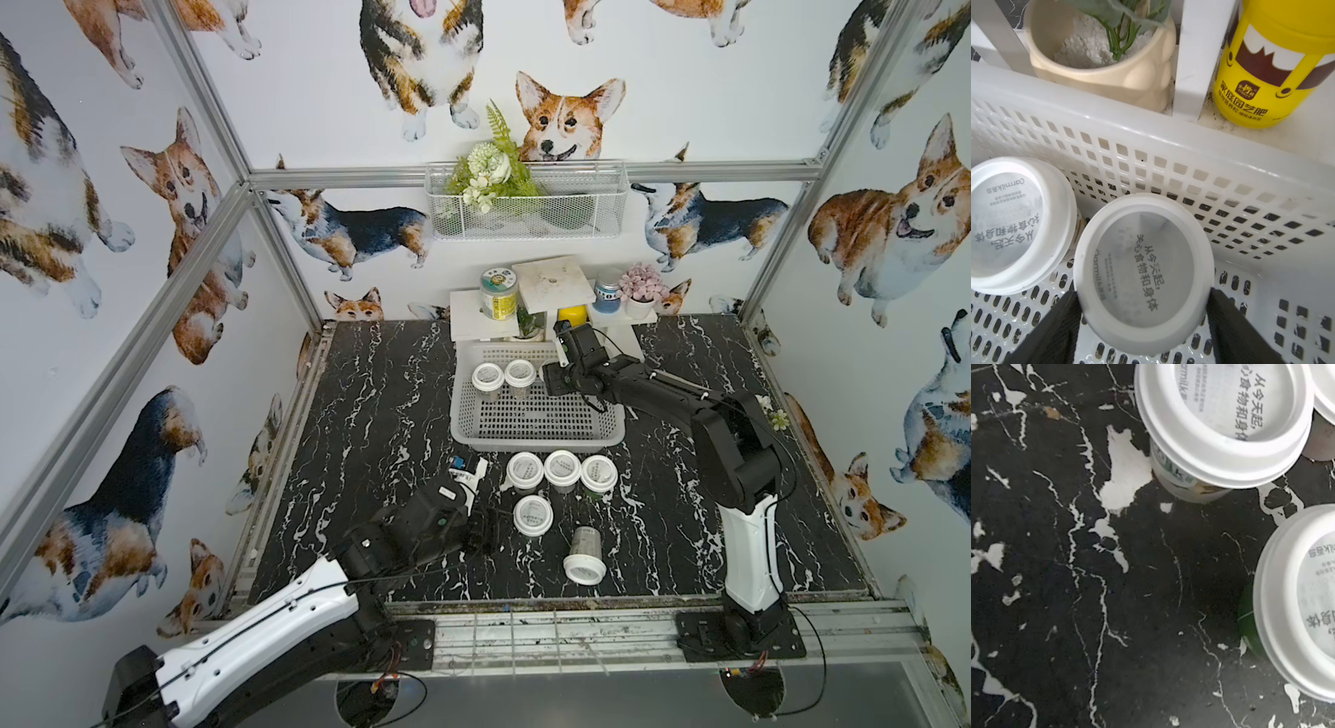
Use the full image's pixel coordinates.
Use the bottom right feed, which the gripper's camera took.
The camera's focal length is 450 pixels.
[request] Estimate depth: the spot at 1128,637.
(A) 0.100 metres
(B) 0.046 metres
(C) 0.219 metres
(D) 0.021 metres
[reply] C
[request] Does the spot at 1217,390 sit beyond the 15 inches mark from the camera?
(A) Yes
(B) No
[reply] B
